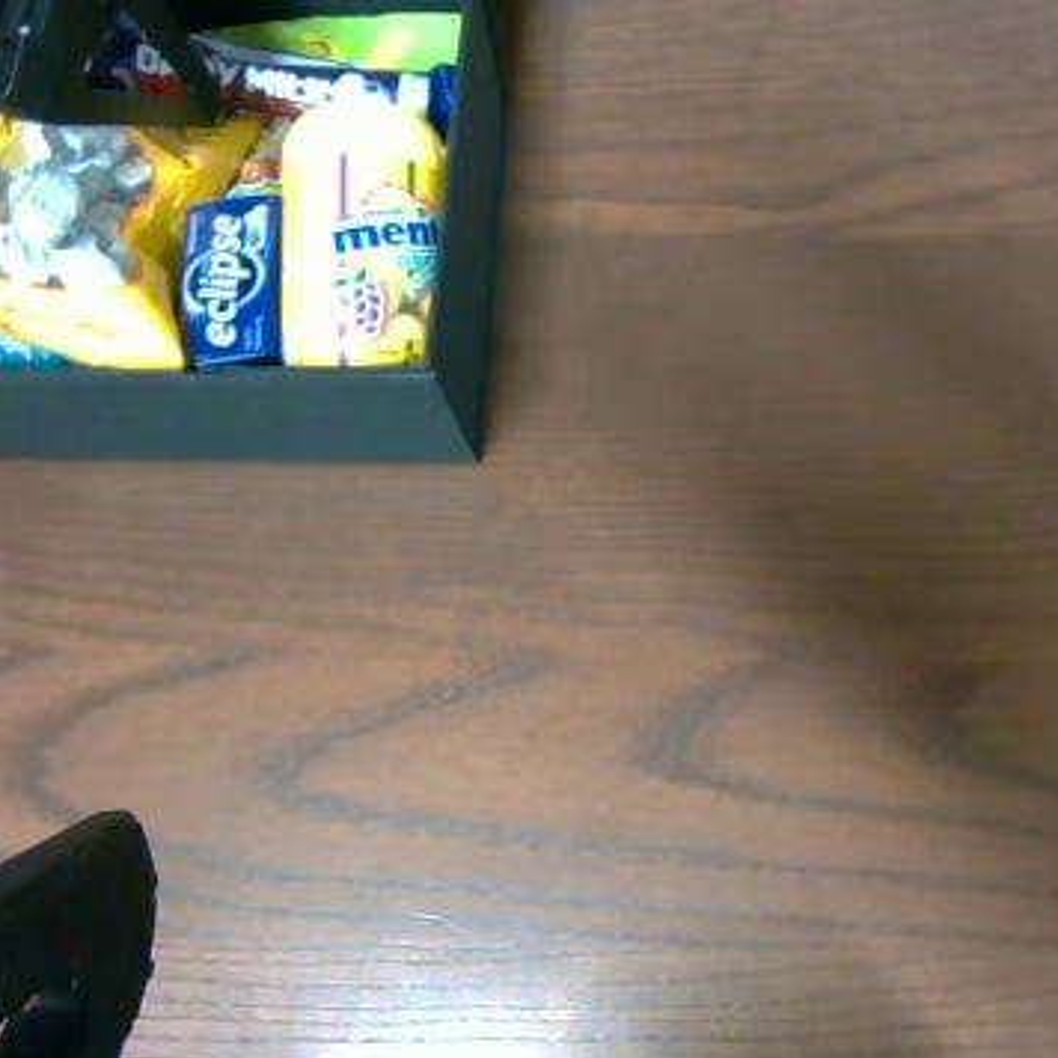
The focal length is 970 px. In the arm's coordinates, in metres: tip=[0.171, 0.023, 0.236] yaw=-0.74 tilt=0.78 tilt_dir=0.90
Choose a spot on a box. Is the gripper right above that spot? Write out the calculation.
Box: pixel (242, 414)
Spot straight below the gripper: (654, 883)
Gap right in the image ≈ -0.144 m
Gap up in the image ≈ 0.155 m
Image right, in the arm's axes = (cos(yaw), sin(yaw)) = (cos(-0.74), sin(-0.74)) = (0.738, -0.674)
Image up, in the arm's axes = (-sin(yaw), cos(yaw)) = (0.674, 0.738)
Move = gap right × image right + gap up × image up = -0.144 × (0.738, -0.674) + 0.155 × (0.674, 0.738) = (-0.002, 0.211) m
Goal = tip + move = (0.171, 0.023) + (-0.002, 0.211) = (0.169, 0.234) m
Length of the move = √((-0.002)² + 0.211²) = 0.211 m
Lined up (within 0.02 m)? 0.211 ≥ 0.02, so no
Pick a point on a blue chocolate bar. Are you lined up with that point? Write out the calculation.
Blue chocolate bar: pixel (230, 283)
Spot straight below the gripper: (654, 883)
Gap right in the image ≈ -0.149 m
Gap up in the image ≈ 0.201 m
Image right, in the arm's axes = (cos(yaw), sin(yaw)) = (cos(-0.74), sin(-0.74)) = (0.738, -0.674)
Image up, in the arm's axes = (-sin(yaw), cos(yaw)) = (0.674, 0.738)
Move = gap right × image right + gap up × image up = -0.149 × (0.738, -0.674) + 0.201 × (0.674, 0.738) = (0.026, 0.249) m
Goal = tip + move = (0.171, 0.023) + (0.026, 0.249) = (0.197, 0.272) m
Length of the move = √(0.026² + 0.249²) = 0.250 m
Lined up (within 0.02 m)? 0.250 ≥ 0.02, so no
